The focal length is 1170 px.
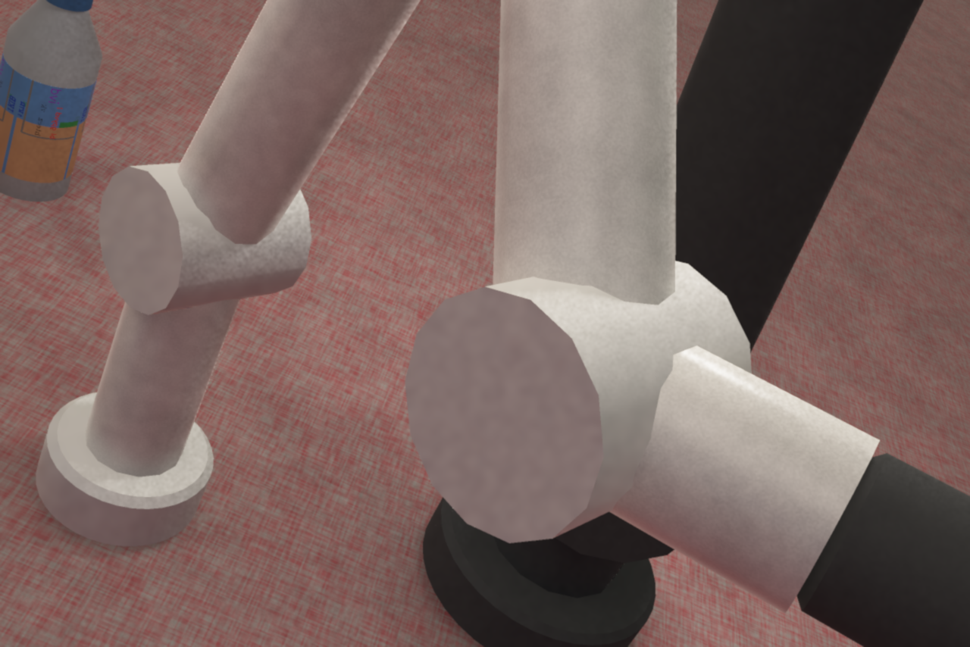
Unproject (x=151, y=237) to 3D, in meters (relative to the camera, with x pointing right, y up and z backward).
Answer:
(-0.137, 0.035, -0.482)

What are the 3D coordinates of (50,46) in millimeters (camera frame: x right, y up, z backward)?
(-260, 166, -700)

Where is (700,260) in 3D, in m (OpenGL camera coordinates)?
(0.095, 0.027, -0.513)

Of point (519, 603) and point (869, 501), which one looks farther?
point (519, 603)

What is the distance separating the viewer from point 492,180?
1060mm

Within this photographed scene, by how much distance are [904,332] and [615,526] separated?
0.713 meters

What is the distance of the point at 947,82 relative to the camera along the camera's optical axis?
7.145ft

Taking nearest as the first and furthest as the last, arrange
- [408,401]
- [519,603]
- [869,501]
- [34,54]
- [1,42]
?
[869,501], [408,401], [519,603], [34,54], [1,42]

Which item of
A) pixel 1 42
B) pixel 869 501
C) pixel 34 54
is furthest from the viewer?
pixel 1 42

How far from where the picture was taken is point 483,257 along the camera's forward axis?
943 mm

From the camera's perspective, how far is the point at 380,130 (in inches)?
41.18

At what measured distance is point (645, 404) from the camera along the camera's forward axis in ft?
0.888

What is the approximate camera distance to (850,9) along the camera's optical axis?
0.451 m

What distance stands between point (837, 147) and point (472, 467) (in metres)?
0.276

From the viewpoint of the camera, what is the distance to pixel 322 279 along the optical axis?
82.4 cm

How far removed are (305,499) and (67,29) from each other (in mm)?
317

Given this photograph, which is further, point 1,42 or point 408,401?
point 1,42

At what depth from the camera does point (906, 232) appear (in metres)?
1.419

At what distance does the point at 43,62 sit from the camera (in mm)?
700

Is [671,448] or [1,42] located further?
[1,42]

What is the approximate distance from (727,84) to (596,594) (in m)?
0.290

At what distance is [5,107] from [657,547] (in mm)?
476

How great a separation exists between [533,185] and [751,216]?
0.755ft
